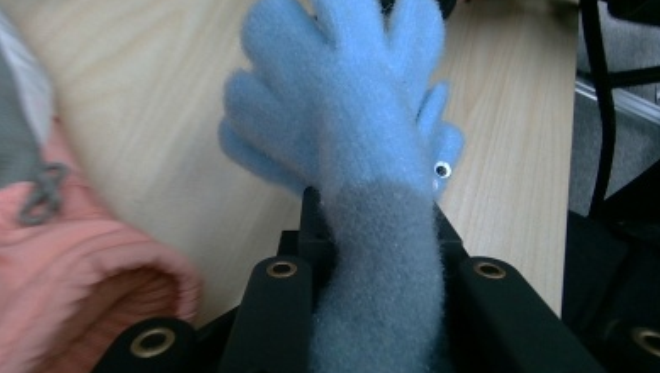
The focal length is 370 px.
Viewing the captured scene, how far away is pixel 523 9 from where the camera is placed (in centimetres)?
26.2

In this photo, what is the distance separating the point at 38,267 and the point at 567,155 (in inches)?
9.90

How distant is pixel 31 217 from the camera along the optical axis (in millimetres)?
108

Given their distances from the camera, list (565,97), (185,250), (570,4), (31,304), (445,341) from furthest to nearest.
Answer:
(570,4) > (565,97) > (185,250) > (31,304) > (445,341)

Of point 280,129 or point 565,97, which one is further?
point 565,97

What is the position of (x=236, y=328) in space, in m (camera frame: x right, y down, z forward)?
(-0.015, 0.022, 0.058)

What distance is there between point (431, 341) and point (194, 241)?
0.376ft

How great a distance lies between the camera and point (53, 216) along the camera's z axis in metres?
0.113

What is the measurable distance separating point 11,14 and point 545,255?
29.5 centimetres

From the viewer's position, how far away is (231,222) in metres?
0.161

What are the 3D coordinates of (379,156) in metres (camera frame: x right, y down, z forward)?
(0.011, -0.007, 0.083)

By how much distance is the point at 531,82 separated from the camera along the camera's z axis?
0.234 m

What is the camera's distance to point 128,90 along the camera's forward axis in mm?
177

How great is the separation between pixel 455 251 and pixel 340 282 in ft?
0.090

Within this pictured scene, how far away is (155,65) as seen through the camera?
18.6cm

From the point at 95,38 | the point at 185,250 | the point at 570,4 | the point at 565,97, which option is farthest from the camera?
the point at 570,4

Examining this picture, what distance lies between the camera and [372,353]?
68mm

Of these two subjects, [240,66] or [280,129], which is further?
[240,66]

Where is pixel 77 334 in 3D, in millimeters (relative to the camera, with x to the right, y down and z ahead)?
(-70, 41, 101)

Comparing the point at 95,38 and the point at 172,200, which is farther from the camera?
the point at 95,38

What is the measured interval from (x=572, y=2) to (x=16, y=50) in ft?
1.145

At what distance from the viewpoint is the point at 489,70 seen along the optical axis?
231 millimetres

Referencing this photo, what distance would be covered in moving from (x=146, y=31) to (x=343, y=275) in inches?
7.24
